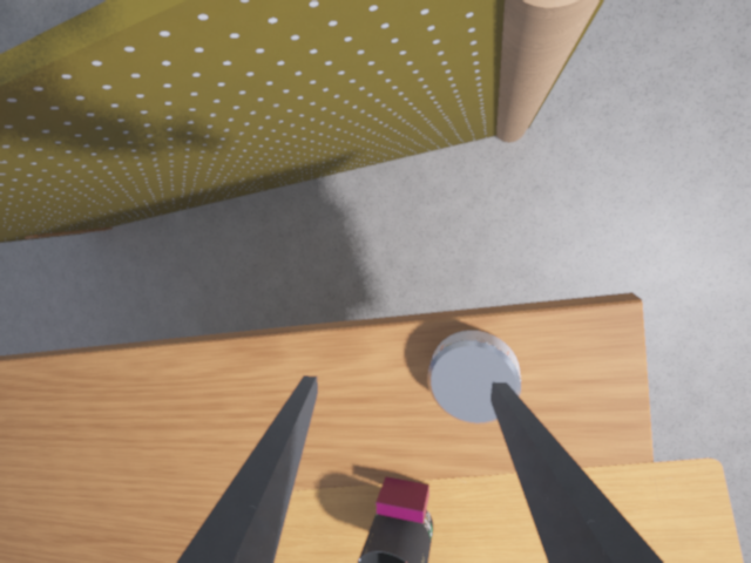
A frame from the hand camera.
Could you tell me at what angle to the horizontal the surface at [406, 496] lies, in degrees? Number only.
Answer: 90
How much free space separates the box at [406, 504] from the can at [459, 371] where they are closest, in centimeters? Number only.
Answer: 11.0
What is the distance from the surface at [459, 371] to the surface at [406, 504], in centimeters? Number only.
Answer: 16.7
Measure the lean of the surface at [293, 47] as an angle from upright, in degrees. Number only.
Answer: 0
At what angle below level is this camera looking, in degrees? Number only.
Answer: 69
